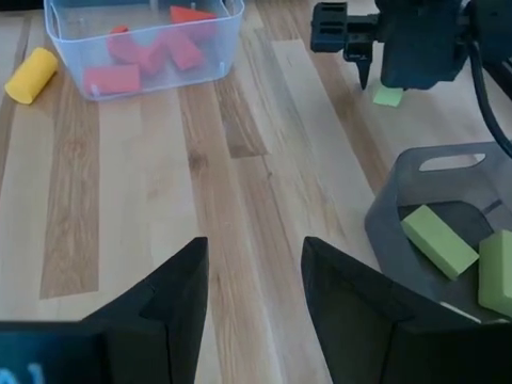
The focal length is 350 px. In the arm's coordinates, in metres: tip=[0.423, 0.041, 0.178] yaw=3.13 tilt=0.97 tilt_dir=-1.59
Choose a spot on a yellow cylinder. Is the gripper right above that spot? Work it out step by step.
Yellow cylinder: at (32, 75)
Where the gripper would land: (233, 358)
Gap right in the picture: about -0.217 m
Gap up in the picture: about 0.270 m
Picture right, in the arm's axes = (cos(yaw), sin(yaw)) = (cos(3.13), sin(3.13)) = (-1.000, 0.012)
Picture up, in the arm's axes = (-sin(yaw), cos(yaw)) = (-0.012, -1.000)
Move = gap right * picture right + gap up * picture up = -0.217 * (-1.000, 0.012) + 0.270 * (-0.012, -1.000) = (0.214, -0.273) m
New position = tip + move = (0.423, 0.041) + (0.214, -0.273) = (0.637, -0.232) m
Length of the move = sqrt(0.214^2 + (-0.273)^2) = 0.347 m
Lined up (within 0.02 m)? 0.347 >= 0.02, so no
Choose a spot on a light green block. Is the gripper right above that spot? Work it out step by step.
Light green block: at (433, 236)
Where the gripper would land: (233, 358)
Gap right in the picture: about 0.175 m
Gap up in the picture: about 0.095 m
Picture right, in the arm's axes = (cos(yaw), sin(yaw)) = (cos(3.13), sin(3.13)) = (-1.000, 0.012)
Picture up, in the arm's axes = (-sin(yaw), cos(yaw)) = (-0.012, -1.000)
Move = gap right * picture right + gap up * picture up = 0.175 * (-1.000, 0.012) + 0.095 * (-0.012, -1.000) = (-0.176, -0.093) m
New position = tip + move = (0.423, 0.041) + (-0.176, -0.093) = (0.247, -0.052) m
Length of the move = sqrt((-0.176)^2 + (-0.093)^2) = 0.199 m
Lined up (within 0.02 m)? 0.199 >= 0.02, so no
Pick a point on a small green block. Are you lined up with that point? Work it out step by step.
Small green block: at (387, 96)
Where the gripper would land: (233, 358)
Gap right in the picture: about 0.183 m
Gap up in the picture: about 0.278 m
Picture right, in the arm's axes = (cos(yaw), sin(yaw)) = (cos(3.13), sin(3.13)) = (-1.000, 0.012)
Picture up, in the arm's axes = (-sin(yaw), cos(yaw)) = (-0.012, -1.000)
Move = gap right * picture right + gap up * picture up = 0.183 * (-1.000, 0.012) + 0.278 * (-0.012, -1.000) = (-0.186, -0.276) m
New position = tip + move = (0.423, 0.041) + (-0.186, -0.276) = (0.237, -0.235) m
Length of the move = sqrt((-0.186)^2 + (-0.276)^2) = 0.333 m
Lined up (within 0.02 m)? 0.333 >= 0.02, so no
